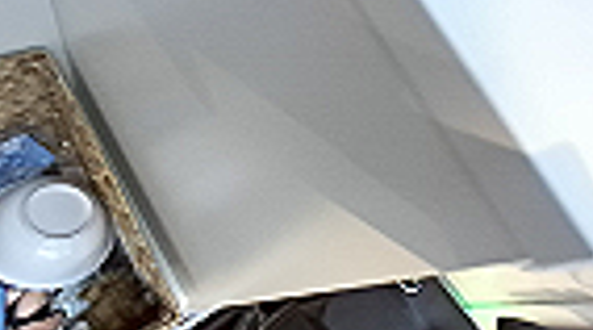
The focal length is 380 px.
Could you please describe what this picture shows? The picture shows a large, smooth grey surface filling the middle of the view, with an upturned white bowl among assorted items beside a rough brown edge at the left, and dark objects along the bottom.
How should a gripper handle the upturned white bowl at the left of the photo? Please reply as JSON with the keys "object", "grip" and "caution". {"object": "upturned white bowl", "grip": "Grasp the raised foot ring on its base gently, or pinch the rim if there is room.", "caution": "Use light force, as the bowl may be fragile, and avoid disturbing the items around it."}
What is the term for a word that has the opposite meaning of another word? Such a word is called an antonym.
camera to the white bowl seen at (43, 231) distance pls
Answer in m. Approx. 0.564 m.
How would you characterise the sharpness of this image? The image is blurry and lacks fine detail.
